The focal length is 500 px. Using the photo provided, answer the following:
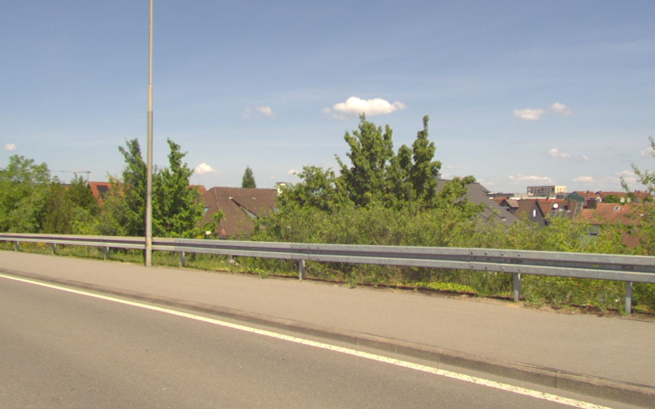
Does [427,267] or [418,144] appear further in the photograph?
[418,144]

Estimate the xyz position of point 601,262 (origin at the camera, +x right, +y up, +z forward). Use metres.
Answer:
(3.35, -0.69, 6.26)

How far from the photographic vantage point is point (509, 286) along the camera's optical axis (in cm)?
760

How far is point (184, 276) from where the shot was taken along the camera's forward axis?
1037cm

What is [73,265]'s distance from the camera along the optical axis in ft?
44.2

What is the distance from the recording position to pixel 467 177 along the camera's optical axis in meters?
15.0

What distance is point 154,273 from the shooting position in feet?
36.7

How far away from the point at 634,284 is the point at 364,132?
9.56 metres

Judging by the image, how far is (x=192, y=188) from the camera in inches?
697

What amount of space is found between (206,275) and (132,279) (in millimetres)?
1536

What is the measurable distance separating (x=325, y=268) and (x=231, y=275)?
2.05m

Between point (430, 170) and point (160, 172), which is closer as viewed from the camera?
point (430, 170)

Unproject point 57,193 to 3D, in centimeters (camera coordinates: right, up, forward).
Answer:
(-1202, 48, 2187)

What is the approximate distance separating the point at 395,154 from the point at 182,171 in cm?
689

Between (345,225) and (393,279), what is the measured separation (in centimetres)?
178

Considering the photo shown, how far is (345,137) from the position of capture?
15.4 metres

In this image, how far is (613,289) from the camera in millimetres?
6843

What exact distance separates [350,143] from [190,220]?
18.9 ft

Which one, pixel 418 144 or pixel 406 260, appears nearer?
pixel 406 260

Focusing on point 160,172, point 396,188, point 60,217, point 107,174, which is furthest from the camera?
point 107,174

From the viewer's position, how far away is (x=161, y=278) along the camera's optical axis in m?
10.3

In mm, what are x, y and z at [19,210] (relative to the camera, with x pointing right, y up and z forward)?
(-14748, -275, 23501)

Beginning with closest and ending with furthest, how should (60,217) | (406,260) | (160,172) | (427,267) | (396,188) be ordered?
(406,260) < (427,267) < (396,188) < (160,172) < (60,217)
